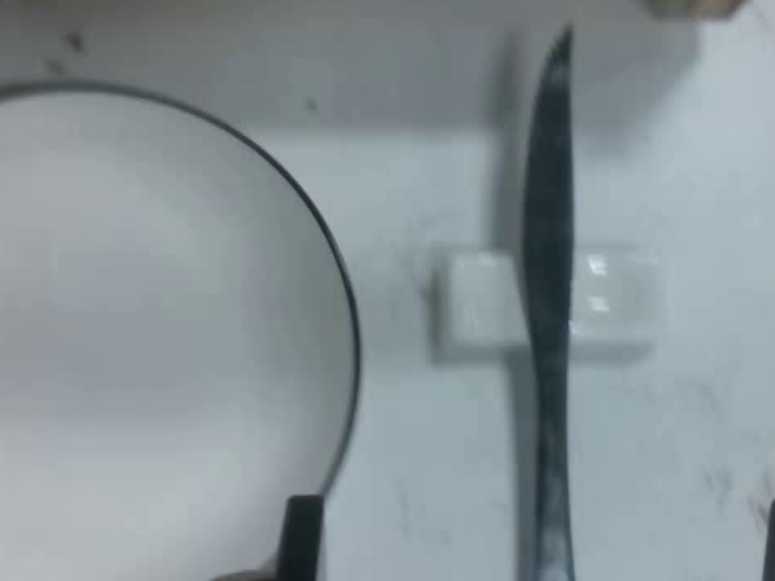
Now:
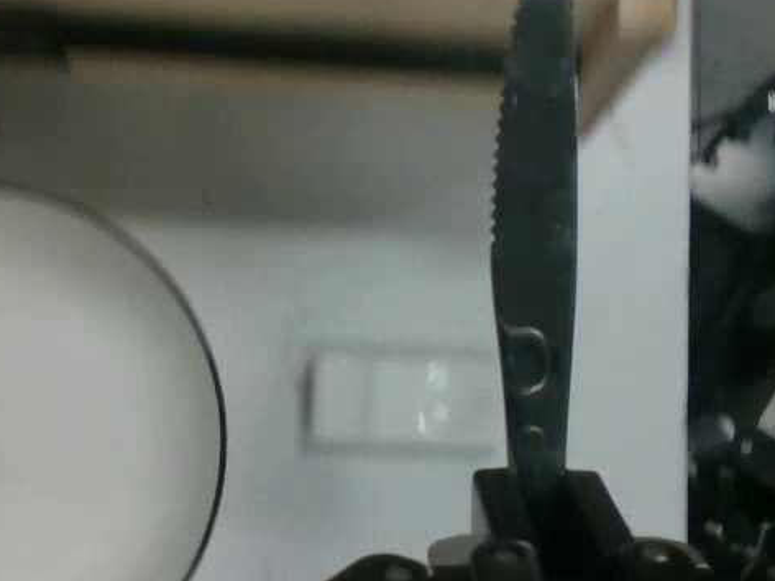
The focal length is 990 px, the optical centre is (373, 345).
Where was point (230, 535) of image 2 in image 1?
[364, 463]
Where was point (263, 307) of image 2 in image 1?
[384, 212]
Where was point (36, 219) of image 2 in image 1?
[138, 118]
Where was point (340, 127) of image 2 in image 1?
[456, 15]
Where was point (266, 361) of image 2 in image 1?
[391, 271]
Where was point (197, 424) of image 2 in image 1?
[322, 339]
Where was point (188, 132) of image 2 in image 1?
[291, 28]
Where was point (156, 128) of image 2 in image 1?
[257, 26]
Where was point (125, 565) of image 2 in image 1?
[250, 499]
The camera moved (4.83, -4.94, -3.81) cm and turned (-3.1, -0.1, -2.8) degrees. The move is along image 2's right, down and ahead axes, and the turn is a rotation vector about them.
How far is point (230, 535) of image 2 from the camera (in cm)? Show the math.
Same point in image 1: (364, 463)
Lens distortion: small
Corrected for the turn = (364, 463) rotated by (3.1, 0.1, 2.8) degrees = (361, 408)
Parallax in x = 361 - 230 = 131 px
Pixels from centre = 361 - 373 = -12 px
Depth = (focal length * move right - pixels from centre * move ahead) / parallax = (990 * 4.83 - (-12) * (-3.81)) / 131 = (4781.7 - 45.72) / 131 = 4735.98 / 131 = 36.2 cm
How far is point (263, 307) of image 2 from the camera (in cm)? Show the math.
Same point in image 1: (384, 212)
Lens distortion: small
Corrected for the turn = (384, 212) rotated by (3.1, 0.1, 2.8) degrees = (394, 158)
Parallax in y = 158 - 307 = -149 px
Pixels from centre = 158 - 345 = -187 px
Depth = (focal length * move down - pixels from centre * move ahead) / parallax = (990 * (-4.94) - (-187) * (-3.81)) / (-149) = (-4890.6 - 712.47) / (-149) = -5603.07 / (-149) = 37.6 cm
